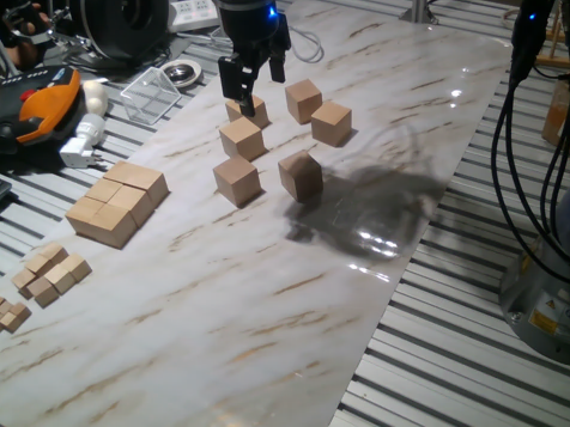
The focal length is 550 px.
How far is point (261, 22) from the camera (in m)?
0.717
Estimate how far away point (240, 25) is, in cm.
71.6
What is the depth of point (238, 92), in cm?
75.5
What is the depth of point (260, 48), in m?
0.762
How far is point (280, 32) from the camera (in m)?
0.817
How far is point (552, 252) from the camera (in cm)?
69.8
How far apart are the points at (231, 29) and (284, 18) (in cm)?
10.6
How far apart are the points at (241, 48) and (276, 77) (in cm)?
12.7
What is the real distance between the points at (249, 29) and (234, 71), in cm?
5.8
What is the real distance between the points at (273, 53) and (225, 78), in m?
0.103
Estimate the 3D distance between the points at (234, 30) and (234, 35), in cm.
0.7
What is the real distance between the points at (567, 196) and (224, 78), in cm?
47.5
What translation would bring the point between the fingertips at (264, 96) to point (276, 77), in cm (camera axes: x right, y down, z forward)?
1.6, -3.4, 2.1
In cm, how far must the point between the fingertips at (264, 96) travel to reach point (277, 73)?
4.5
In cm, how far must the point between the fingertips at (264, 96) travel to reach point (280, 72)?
4.7
